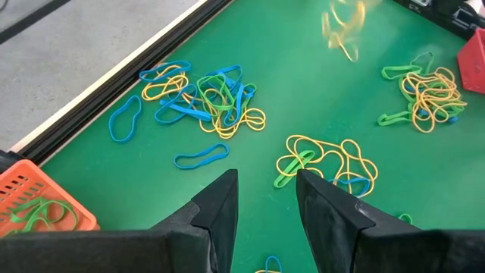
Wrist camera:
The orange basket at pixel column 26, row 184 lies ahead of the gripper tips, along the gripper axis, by 14 cm.
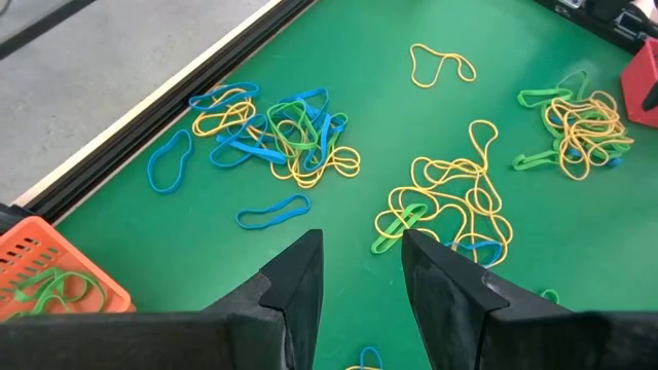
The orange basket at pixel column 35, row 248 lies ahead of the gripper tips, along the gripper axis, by 14 cm.
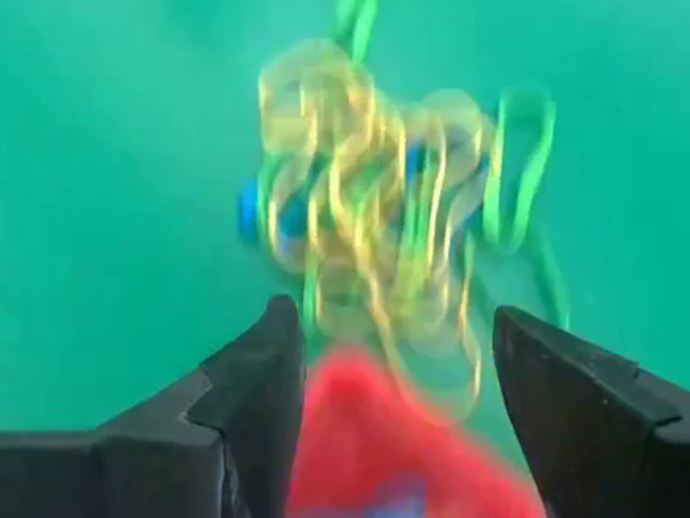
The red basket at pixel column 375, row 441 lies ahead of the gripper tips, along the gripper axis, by 7 cm.
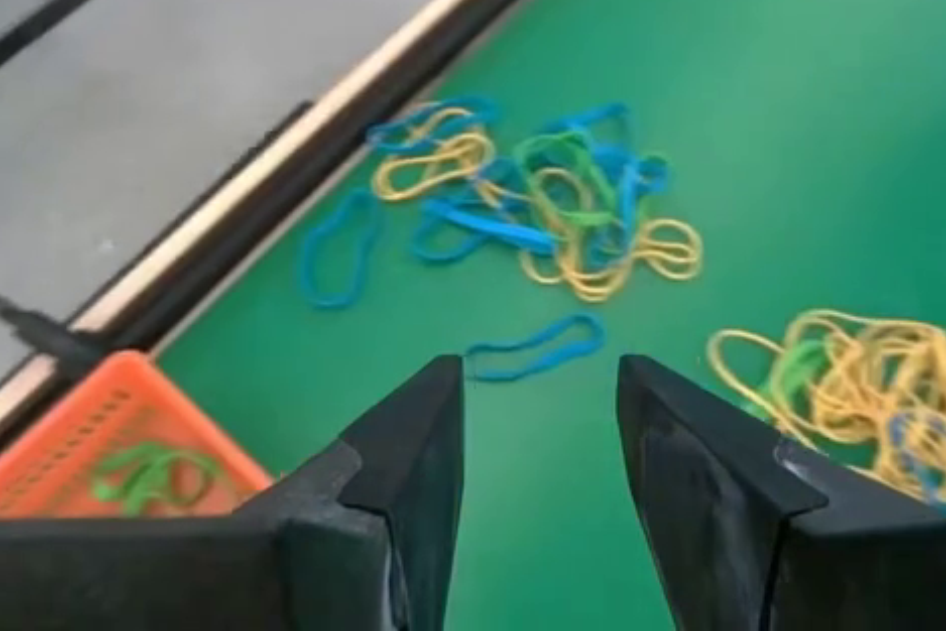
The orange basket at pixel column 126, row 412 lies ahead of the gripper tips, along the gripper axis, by 17 cm.
